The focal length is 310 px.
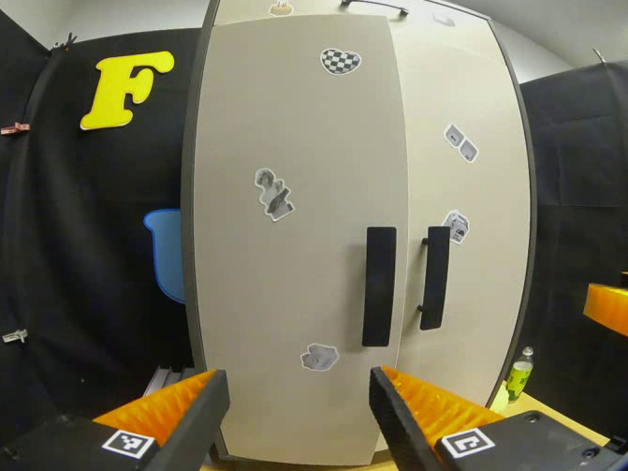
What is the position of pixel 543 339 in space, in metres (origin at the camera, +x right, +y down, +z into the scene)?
(0.940, 0.478, 0.880)

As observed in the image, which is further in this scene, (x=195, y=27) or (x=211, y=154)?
(x=195, y=27)

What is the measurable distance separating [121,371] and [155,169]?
77.1 centimetres

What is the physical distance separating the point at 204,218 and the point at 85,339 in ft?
2.723

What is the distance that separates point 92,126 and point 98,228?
373mm

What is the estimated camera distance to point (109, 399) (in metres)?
0.718

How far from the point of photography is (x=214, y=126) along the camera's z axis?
304 millimetres

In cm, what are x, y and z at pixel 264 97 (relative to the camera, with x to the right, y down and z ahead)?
(-5.4, -17.4, 29.8)

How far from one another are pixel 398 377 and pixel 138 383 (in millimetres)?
1047

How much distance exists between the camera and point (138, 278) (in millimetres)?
796

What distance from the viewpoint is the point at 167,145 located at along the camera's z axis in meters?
0.798

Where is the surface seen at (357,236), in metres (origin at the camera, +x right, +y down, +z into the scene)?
(0.045, 0.001, 0.301)

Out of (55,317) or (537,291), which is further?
(537,291)

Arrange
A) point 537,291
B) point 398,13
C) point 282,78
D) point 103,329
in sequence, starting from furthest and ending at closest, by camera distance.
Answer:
point 537,291 → point 103,329 → point 398,13 → point 282,78

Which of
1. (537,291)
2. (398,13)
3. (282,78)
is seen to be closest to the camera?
(282,78)

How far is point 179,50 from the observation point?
0.773 m

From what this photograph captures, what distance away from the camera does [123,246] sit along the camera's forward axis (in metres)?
0.771

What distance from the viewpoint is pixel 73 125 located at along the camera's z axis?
25.89 inches

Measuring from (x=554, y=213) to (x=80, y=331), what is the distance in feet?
5.675

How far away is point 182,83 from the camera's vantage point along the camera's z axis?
79.3cm

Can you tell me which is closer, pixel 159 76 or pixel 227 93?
pixel 227 93

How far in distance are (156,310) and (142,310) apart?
4.7 centimetres

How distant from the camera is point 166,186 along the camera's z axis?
81.0 cm
